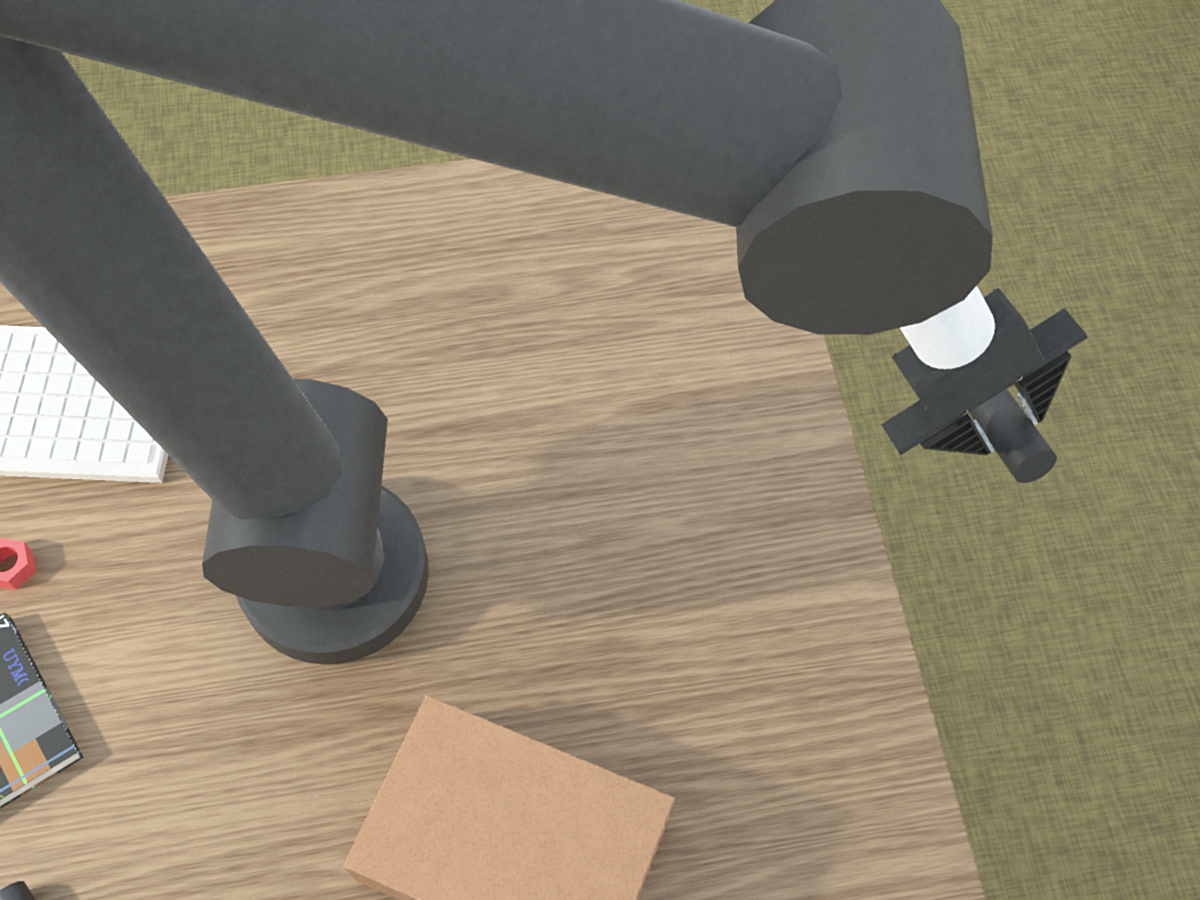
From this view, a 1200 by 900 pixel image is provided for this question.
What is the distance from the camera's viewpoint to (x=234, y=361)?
66.6cm

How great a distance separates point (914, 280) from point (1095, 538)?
1.40m

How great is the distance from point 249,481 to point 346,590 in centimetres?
12.8

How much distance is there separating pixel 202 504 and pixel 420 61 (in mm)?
616

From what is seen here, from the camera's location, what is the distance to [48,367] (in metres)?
1.03

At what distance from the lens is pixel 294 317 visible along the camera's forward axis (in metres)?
1.08

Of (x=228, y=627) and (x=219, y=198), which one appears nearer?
(x=228, y=627)

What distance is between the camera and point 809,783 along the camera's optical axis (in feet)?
2.97

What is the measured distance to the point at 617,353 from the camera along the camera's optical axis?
1.06 metres

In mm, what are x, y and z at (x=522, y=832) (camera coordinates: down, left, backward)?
(245, 50, -832)

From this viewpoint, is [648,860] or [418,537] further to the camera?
[418,537]

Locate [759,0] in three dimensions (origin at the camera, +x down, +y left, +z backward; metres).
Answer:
(-0.792, -0.281, -2.283)

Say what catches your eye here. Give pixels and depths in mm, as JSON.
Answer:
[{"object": "cylinder", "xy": [1015, 438], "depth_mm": 743}]

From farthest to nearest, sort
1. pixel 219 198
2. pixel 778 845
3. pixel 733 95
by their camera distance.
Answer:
pixel 219 198 > pixel 778 845 > pixel 733 95

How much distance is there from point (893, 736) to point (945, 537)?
940 millimetres

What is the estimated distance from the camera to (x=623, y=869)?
0.82 meters

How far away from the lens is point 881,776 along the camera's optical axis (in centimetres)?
90.9

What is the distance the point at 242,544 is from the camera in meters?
0.78
